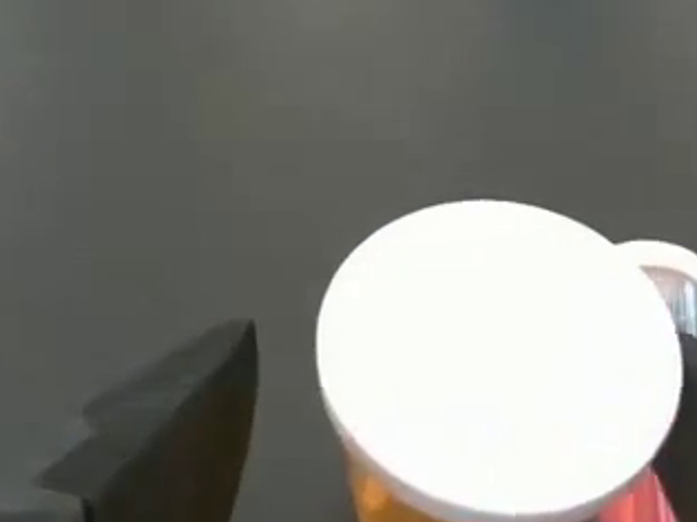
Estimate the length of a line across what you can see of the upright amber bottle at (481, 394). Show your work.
Real size ~ 4.2 cm
Edge pixels: (343, 262), (599, 507)
Apparent size = sqrt((599 - 343)**2 + (507 - 262)**2) = 354 px
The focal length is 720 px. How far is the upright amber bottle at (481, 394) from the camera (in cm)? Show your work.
Depth = focal length * real size / apparent size = 720 * 4.2 / 354 = 8.5 cm
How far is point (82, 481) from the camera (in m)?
0.061
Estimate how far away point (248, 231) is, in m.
0.186
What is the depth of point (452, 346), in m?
0.087
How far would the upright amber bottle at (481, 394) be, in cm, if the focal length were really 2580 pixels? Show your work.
Depth = focal length * real size / apparent size = 2580 * 4.2 / 354 = 30.6 cm
